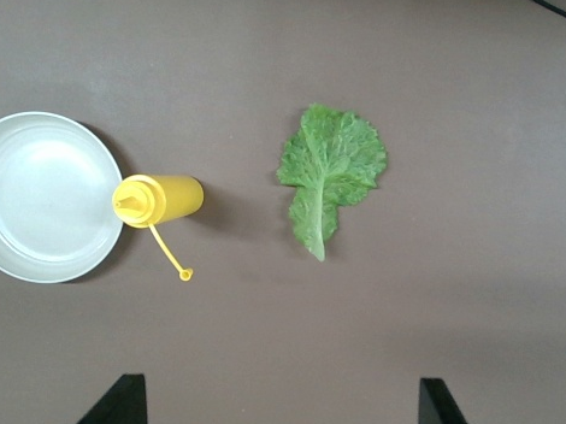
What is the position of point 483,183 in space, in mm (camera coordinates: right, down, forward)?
(235, -33, 531)

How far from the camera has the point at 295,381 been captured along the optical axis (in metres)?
0.573

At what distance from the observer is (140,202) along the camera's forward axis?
41.6cm

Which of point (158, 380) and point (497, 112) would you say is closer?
point (497, 112)

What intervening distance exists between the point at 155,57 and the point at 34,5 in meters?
0.154

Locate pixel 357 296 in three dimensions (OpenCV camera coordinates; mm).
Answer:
(90, 103, 557)

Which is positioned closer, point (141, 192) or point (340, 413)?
point (141, 192)

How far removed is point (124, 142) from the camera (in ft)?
1.862

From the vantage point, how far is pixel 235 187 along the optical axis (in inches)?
22.07

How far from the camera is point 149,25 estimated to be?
1.812 ft

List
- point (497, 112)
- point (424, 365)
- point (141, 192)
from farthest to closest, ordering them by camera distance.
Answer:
point (424, 365) → point (497, 112) → point (141, 192)

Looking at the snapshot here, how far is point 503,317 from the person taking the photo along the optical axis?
0.541 metres

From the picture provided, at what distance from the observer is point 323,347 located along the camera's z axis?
56.6cm

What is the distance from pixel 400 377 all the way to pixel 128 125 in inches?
17.59

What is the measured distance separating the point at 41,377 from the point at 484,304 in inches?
22.02

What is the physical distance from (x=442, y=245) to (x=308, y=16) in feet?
1.011

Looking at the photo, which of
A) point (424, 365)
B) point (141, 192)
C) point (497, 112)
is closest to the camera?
point (141, 192)

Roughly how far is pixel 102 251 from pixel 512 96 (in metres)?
0.509

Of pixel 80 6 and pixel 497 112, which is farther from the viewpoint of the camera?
pixel 80 6

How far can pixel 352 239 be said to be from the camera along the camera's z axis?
21.75 inches

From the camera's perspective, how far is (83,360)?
23.53 inches

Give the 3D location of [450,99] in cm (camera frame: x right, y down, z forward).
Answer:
(19.4, -13.0, 52.6)

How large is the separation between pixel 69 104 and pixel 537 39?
55.0 centimetres
